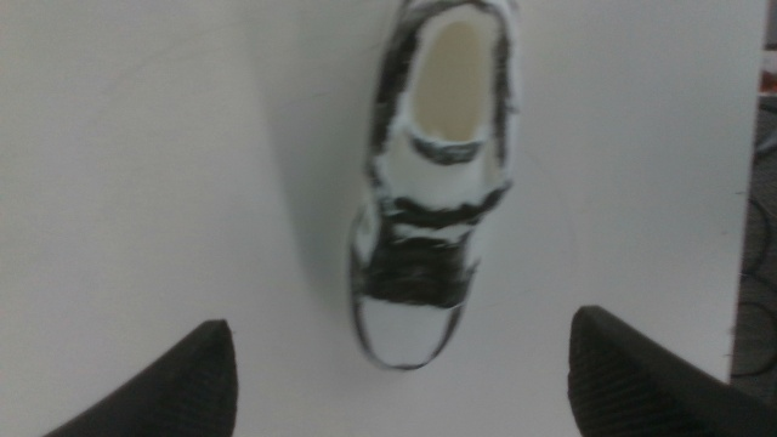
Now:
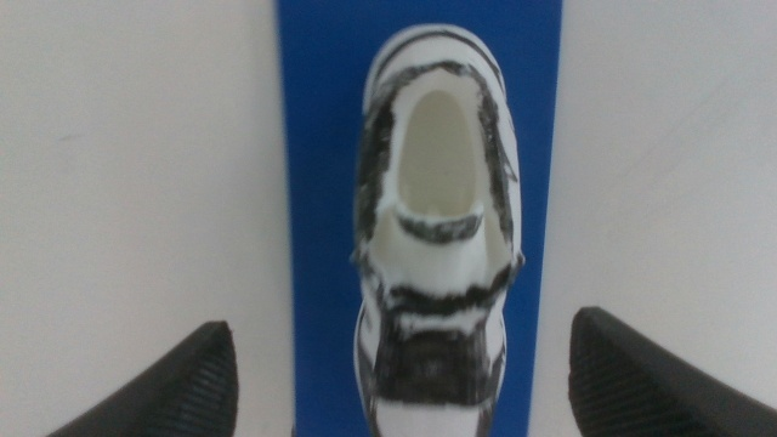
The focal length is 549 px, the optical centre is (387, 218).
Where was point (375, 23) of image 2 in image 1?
out of view
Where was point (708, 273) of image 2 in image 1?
out of view
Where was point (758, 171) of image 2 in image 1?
out of view
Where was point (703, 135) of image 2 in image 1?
out of view
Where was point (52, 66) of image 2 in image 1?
out of view
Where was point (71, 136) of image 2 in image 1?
out of view
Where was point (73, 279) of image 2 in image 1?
out of view
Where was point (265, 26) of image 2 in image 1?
out of view
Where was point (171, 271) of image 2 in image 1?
out of view
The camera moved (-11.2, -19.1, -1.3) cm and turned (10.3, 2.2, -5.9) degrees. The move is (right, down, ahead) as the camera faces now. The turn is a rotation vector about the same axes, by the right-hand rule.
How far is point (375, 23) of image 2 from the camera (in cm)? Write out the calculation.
Match in image 1: out of view, so can't triangulate
Depth ≈ 20.1 cm
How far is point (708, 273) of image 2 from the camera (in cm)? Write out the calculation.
Match in image 1: out of view, so can't triangulate
Depth ≈ 20.9 cm
